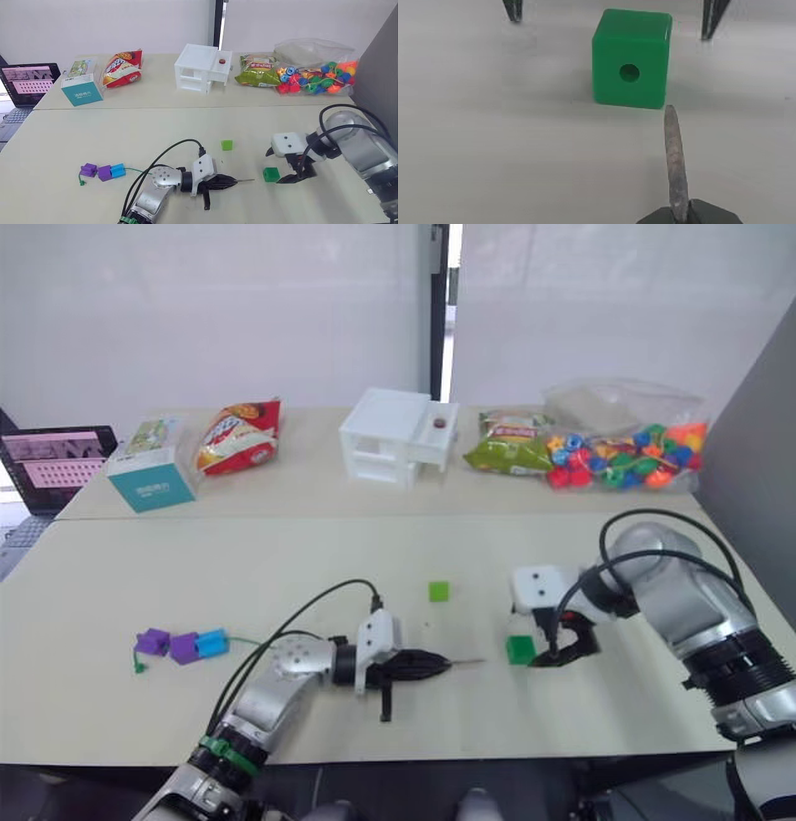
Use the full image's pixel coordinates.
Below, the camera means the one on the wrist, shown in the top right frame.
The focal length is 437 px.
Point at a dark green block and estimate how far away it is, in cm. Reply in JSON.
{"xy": [632, 57], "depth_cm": 16.0}
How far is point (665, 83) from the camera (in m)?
0.165
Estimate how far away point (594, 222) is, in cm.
12.1
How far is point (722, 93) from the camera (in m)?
0.189
